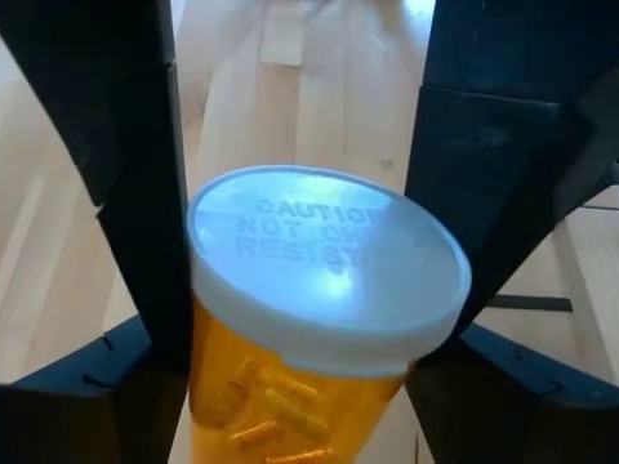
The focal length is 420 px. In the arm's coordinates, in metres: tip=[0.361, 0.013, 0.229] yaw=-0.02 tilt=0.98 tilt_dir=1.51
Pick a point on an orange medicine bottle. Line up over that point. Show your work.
Orange medicine bottle: at (281, 386)
Going straight down, the gripper lands at: (297, 308)
Error right in the picture ≈ -0.008 m
Error up in the picture ≈ -0.030 m
Picture right, in the arm's axes = (cos(yaw), sin(yaw)) = (cos(-0.02), sin(-0.02)) = (1.000, -0.020)
Picture up, in the arm's axes = (-sin(yaw), cos(yaw)) = (0.020, 1.000)
Move = error right × picture right + error up × picture up = -0.008 × (1.000, -0.020) + (-0.030) × (0.020, 1.000) = (-0.009, -0.030) m
Goal = tip + move = (0.361, 0.013) + (-0.009, -0.030) = (0.352, -0.017) m
Length of the move = √((-0.009)² + (-0.030)²) = 0.031 m
Lined up to begin with (within 0.02 m)? 0.031 ≥ 0.02, so no
